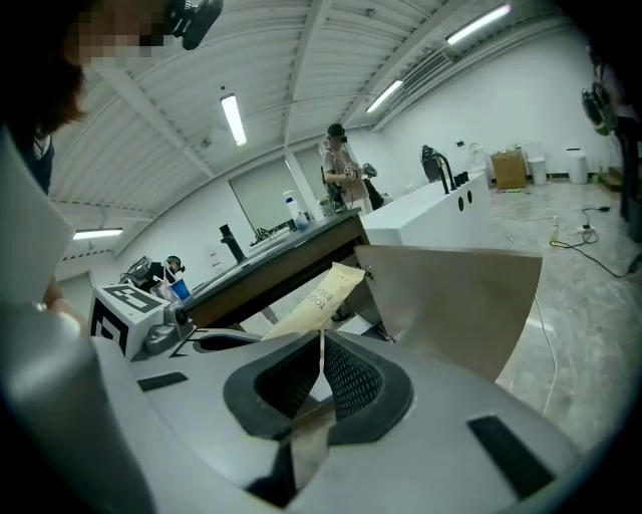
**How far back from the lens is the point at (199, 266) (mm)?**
roughly 3125 millimetres

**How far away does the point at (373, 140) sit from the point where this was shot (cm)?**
roughly 399 centimetres

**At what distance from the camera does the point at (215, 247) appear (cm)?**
roughly 323 centimetres

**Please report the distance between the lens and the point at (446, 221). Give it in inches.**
roughly 32 inches

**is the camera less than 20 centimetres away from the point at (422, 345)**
no

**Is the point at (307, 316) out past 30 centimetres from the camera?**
no

